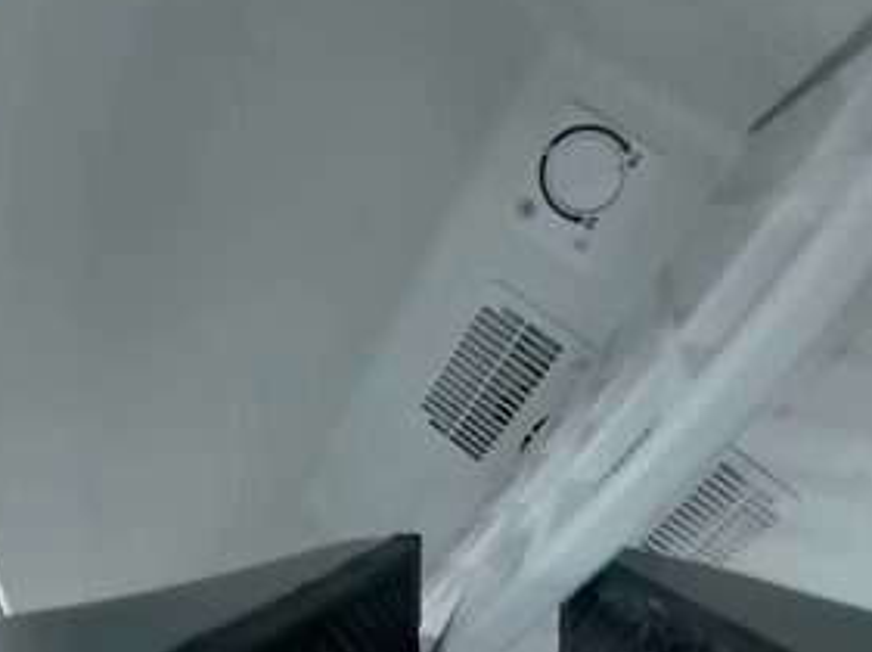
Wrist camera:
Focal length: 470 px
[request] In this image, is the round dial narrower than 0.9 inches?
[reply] No.
